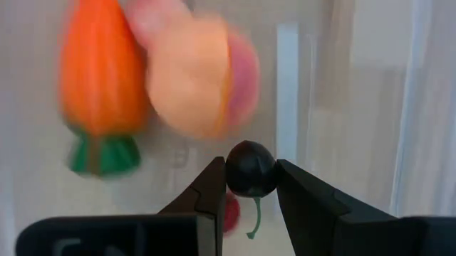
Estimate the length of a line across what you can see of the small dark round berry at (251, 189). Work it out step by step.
Actual span ≈ 1.8 cm
Edge pixels: (230, 189), (273, 189)
Apparent span = 273 - 230 = 43 px
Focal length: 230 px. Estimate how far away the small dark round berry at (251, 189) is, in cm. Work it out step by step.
Distance from the camera = focal length * actual span / apparent span = 230 * 1.8 / 43 = 9.6 cm
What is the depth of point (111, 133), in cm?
10.6
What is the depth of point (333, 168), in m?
0.14
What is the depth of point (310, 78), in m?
0.13
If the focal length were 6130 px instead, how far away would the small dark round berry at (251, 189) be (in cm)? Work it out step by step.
Distance from the camera = focal length * actual span / apparent span = 6130 * 1.8 / 43 = 256.6 cm
